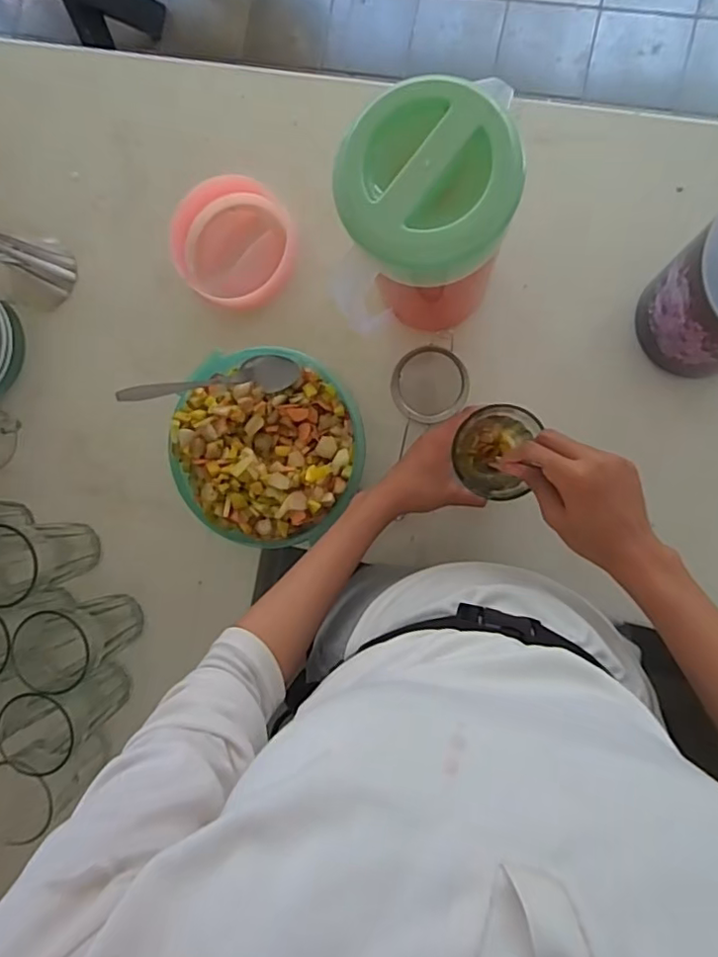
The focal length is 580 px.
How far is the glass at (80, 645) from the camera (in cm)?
60.2
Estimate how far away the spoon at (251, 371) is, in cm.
57.6
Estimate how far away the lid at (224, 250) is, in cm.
63.1
